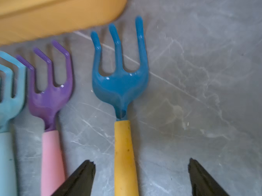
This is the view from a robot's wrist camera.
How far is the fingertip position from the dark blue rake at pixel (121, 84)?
around 0.093 meters

